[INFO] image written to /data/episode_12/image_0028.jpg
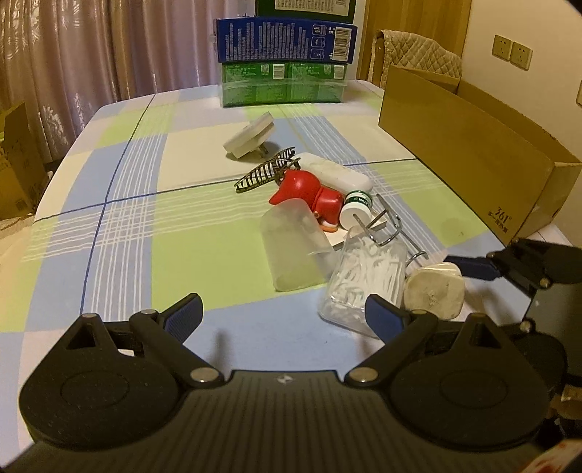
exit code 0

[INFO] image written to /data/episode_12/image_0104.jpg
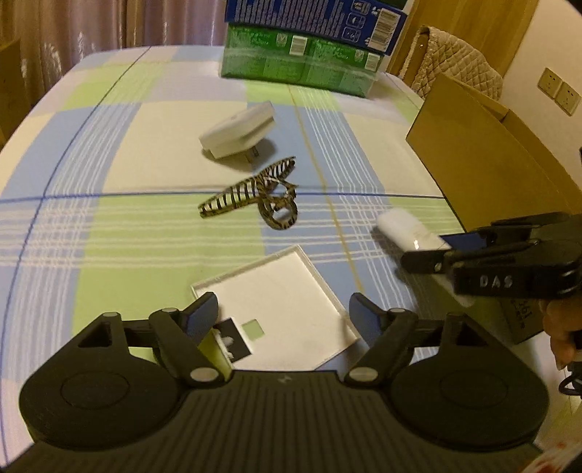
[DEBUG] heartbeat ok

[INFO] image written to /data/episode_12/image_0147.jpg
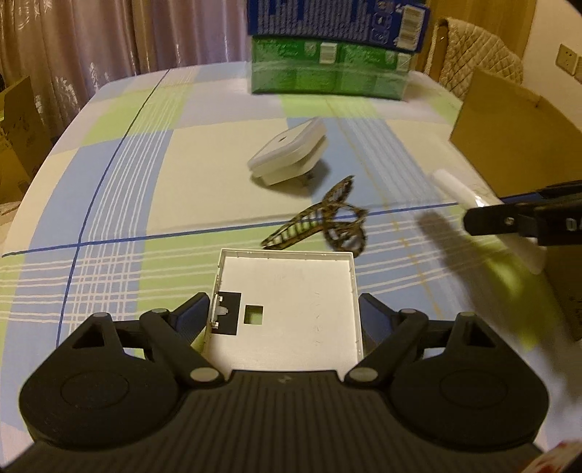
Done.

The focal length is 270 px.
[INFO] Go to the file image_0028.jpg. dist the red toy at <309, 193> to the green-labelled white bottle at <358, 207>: 0.049 m
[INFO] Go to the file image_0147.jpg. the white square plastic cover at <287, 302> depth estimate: 0.156 m
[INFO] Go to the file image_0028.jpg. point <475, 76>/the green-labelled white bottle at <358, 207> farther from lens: point <475, 76>
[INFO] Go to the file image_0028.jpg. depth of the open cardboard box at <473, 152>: 0.285 m
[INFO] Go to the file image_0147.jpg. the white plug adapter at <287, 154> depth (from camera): 0.207 m
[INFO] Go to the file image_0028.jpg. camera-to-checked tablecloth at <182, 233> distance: 0.262 m
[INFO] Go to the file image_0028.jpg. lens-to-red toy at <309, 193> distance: 0.260 m
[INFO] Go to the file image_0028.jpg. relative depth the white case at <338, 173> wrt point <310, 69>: -0.174 m
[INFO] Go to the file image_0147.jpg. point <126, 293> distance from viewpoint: 0.174 m
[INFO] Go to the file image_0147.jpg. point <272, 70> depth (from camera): 0.347 m
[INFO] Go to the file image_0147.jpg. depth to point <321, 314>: 0.151 m
